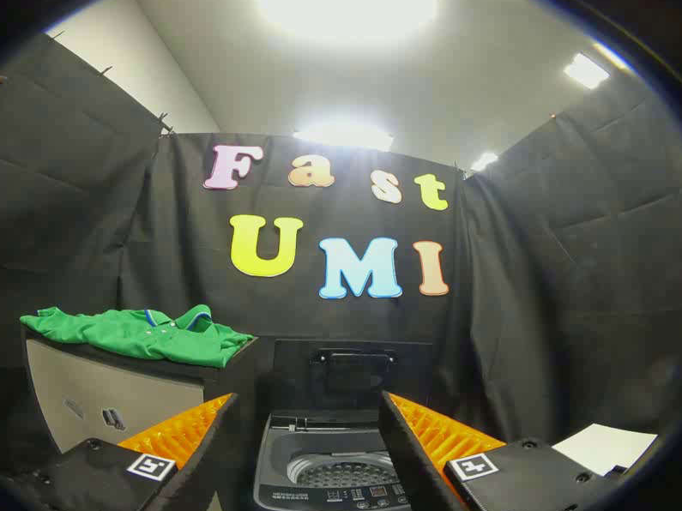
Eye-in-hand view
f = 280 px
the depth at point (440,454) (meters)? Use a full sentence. Looking through the camera, point (440,454) is about 0.073 m away.
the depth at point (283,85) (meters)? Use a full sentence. Looking through the camera, point (283,85) is about 2.269 m away.
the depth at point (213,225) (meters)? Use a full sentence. Looking through the camera, point (213,225) is about 1.163 m away.
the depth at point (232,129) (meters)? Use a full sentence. Looking through the camera, point (232,129) is about 3.002 m away.
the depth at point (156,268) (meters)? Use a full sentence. Looking through the camera, point (156,268) is about 0.984 m away.
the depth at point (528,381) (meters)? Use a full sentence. Looking through the camera, point (528,381) is about 0.791 m away.
